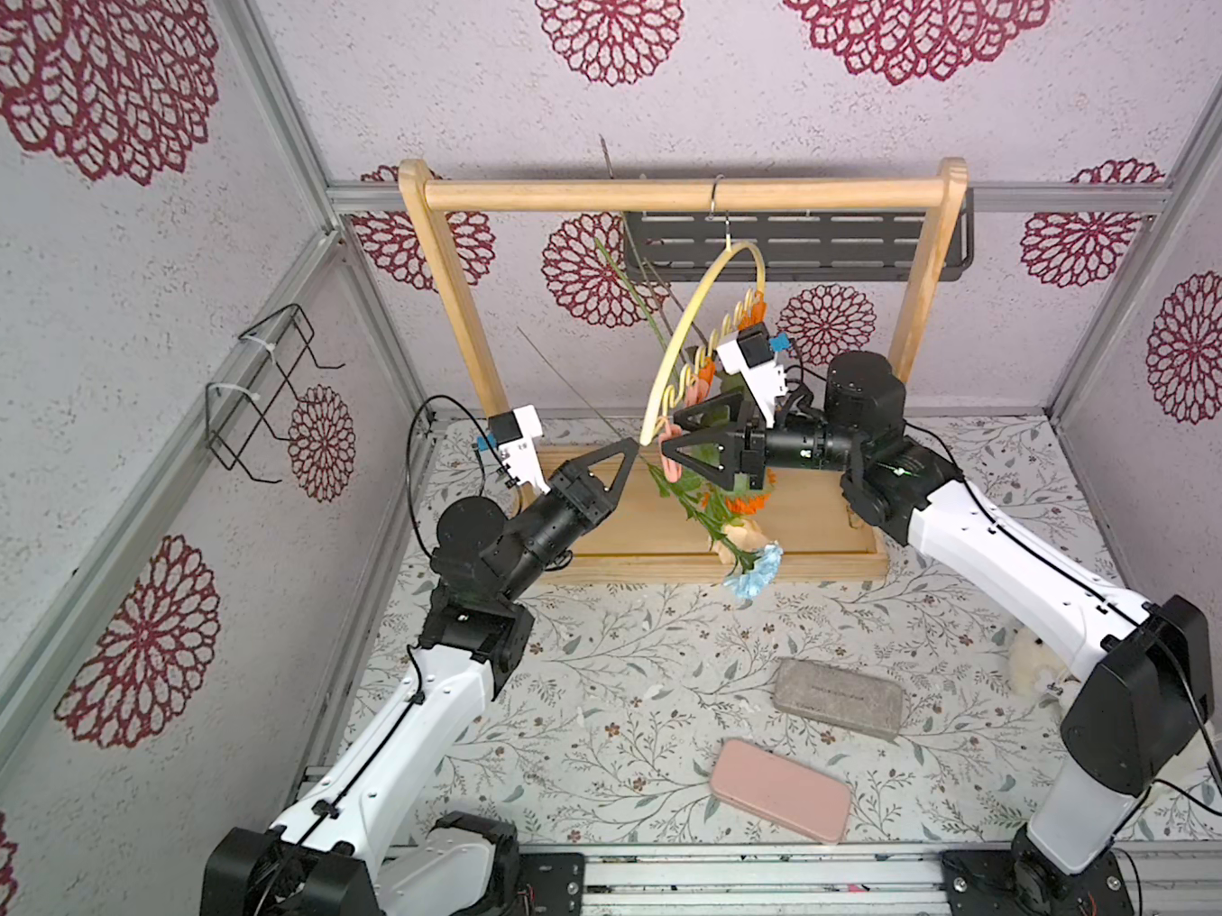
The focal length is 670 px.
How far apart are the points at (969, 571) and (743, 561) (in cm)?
24.8
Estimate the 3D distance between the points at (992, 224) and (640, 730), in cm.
88.3
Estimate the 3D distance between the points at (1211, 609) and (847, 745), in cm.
53.5
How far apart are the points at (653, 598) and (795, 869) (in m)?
0.399
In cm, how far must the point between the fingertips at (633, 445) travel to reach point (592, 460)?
5.1
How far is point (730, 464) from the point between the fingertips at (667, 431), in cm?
8.3
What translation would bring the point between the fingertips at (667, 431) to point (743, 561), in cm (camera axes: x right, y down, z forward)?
7.9, 13.8, 5.1
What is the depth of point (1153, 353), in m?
1.038
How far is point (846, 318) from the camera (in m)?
1.144
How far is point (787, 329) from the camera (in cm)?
115.2
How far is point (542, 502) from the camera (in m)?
0.653
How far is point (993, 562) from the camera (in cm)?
53.4
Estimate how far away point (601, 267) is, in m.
1.056
